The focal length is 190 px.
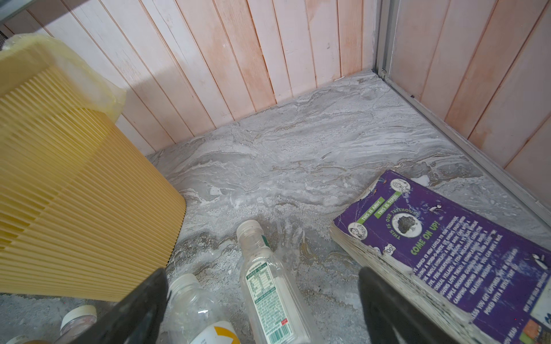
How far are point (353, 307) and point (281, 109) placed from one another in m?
0.415

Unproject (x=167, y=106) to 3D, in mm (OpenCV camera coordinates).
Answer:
(-268, -165, 548)

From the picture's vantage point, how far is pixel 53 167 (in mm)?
208

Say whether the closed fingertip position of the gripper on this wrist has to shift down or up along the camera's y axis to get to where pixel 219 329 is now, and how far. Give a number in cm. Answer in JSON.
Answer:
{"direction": "down", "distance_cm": 11.6}

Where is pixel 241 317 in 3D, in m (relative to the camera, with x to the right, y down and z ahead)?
(-0.028, 0.188, 0.259)

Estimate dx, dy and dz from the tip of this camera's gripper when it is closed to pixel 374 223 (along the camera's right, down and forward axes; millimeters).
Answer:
(144, 15, 148)

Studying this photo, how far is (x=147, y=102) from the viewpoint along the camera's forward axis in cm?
53.5

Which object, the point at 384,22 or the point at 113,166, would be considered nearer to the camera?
the point at 113,166

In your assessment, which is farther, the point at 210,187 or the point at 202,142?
the point at 202,142

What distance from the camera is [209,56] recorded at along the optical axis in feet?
1.559

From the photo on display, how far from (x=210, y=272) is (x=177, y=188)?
0.220m

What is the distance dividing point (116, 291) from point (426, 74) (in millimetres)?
667

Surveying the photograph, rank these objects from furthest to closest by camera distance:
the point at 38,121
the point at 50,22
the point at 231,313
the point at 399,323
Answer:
the point at 50,22
the point at 231,313
the point at 38,121
the point at 399,323

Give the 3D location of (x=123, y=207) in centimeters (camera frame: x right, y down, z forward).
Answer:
(-20.1, 5.3, 28.0)

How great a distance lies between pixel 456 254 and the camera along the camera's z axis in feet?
0.656

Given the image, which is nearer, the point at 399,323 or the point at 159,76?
the point at 399,323

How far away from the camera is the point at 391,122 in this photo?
1.189 feet

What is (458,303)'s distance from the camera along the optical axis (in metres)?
0.178

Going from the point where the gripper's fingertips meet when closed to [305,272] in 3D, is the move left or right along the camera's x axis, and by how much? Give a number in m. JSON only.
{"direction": "right", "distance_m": 0.061}

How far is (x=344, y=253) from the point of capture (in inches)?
10.22

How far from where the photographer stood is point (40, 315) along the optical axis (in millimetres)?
375

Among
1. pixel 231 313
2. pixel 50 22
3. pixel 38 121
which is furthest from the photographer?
pixel 50 22

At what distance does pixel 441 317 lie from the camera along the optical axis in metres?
0.177

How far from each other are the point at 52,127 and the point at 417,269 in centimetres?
41.6

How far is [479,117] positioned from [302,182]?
0.304 m

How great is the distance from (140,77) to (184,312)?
50.5cm

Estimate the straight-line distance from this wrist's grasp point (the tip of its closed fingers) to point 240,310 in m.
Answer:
0.217
